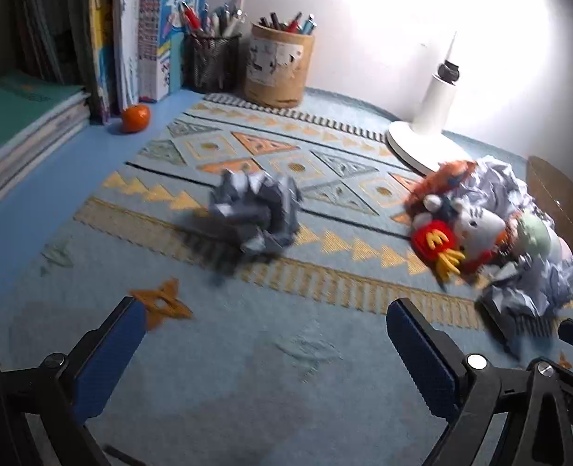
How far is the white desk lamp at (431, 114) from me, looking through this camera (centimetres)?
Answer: about 36.9 centimetres
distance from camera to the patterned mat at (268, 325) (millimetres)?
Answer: about 179 millimetres
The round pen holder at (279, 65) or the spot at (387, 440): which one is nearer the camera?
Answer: the spot at (387, 440)
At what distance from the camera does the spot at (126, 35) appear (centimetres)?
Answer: about 25.3 centimetres
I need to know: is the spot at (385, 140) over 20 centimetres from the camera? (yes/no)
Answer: yes
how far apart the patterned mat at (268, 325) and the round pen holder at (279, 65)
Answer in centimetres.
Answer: about 33.7 centimetres
